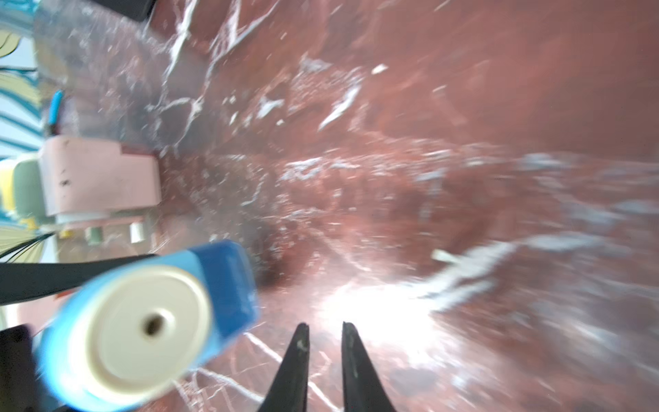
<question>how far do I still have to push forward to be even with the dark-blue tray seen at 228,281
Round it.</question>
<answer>Approximately 4 cm.</answer>
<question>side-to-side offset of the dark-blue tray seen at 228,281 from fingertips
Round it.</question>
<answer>6 cm left, more or less.</answer>
